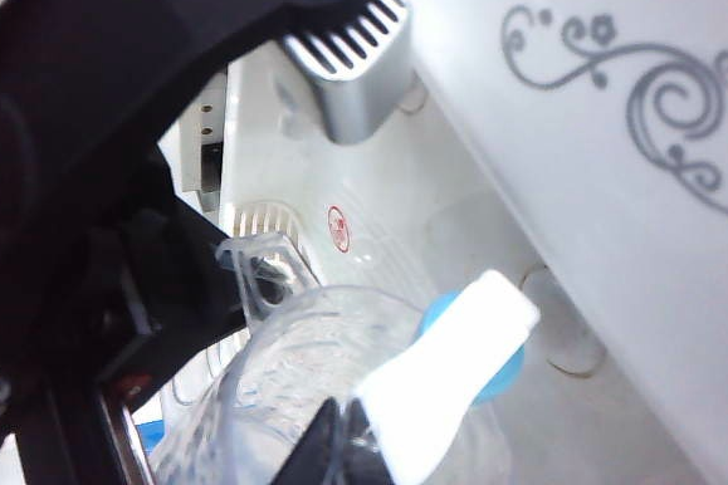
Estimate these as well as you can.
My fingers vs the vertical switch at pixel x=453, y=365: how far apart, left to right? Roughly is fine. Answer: Right: 2 cm
